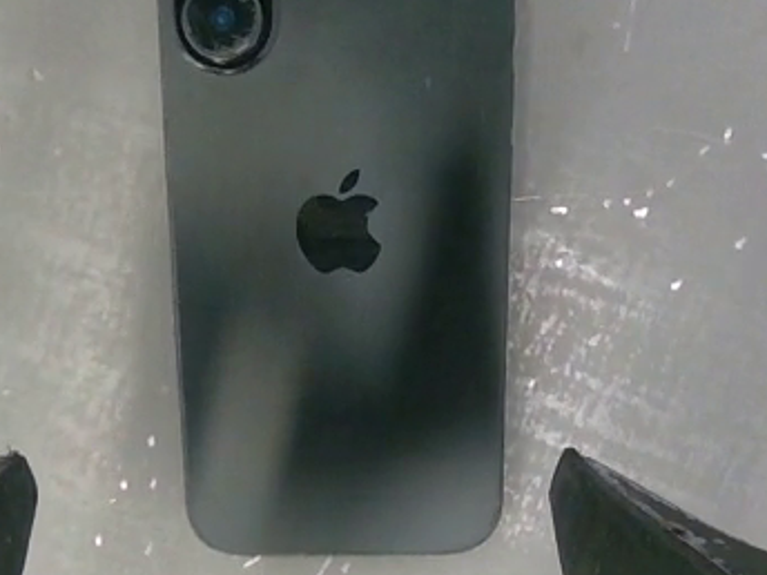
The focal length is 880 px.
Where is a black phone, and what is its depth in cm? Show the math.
Location: (342, 3)
Opposite edges: (171, 203), (509, 199)
Size in the image = √((509 − 171)² + (203 − 199)²) = 338 px
True size ≈ 7.1 cm
Depth = focal length × true size / size in the image = 880 × 7.1 / 338 = 18.5 cm
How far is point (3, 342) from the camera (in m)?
0.197
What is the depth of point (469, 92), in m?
0.178
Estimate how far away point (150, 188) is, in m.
0.189
